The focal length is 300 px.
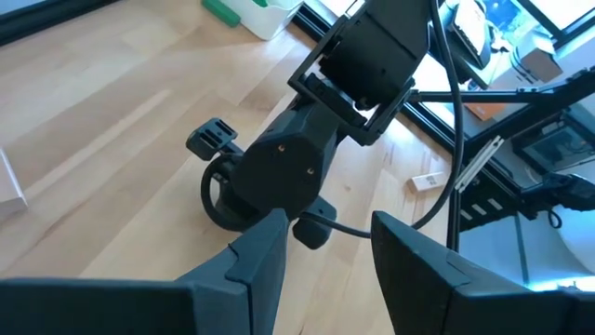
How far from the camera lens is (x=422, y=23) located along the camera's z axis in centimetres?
23.3

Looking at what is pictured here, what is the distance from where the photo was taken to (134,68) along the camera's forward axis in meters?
0.427

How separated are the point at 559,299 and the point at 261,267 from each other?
0.166ft

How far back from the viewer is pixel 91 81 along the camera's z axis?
1.263 ft

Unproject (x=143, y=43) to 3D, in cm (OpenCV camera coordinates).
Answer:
(-24.0, -19.5, 45.7)

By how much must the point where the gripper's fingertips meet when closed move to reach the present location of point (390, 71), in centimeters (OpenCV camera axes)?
(6.0, -9.6, 12.2)

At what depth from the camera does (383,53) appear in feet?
0.753

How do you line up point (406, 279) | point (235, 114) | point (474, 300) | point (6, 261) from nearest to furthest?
point (474, 300) → point (406, 279) → point (6, 261) → point (235, 114)

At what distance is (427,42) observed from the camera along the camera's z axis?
236 millimetres

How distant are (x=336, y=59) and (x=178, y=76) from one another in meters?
0.319

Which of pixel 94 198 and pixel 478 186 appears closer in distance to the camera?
pixel 94 198

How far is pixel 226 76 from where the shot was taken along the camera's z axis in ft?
1.682

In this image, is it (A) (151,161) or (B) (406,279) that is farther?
(A) (151,161)

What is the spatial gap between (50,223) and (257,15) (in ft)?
1.563

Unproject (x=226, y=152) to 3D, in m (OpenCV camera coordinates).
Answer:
(-0.081, -0.021, 0.331)

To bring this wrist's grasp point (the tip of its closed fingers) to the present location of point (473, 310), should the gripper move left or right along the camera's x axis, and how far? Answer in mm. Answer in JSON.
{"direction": "right", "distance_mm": 19}

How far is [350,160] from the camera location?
570mm

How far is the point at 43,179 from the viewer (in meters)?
0.308

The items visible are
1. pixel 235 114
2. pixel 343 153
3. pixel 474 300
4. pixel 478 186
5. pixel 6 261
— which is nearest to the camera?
pixel 474 300

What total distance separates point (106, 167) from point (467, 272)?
383 mm

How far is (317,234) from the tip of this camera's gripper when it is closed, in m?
0.222

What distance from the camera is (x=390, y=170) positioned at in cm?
62.0

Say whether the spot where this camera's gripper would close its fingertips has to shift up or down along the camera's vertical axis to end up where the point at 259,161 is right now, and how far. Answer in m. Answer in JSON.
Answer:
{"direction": "up", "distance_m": 0.026}

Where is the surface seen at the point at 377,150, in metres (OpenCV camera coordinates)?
(0.162, -0.043, 0.632)

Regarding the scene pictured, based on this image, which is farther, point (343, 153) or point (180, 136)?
point (343, 153)

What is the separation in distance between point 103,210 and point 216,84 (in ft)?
0.859

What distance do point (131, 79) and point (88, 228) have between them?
21.7 cm
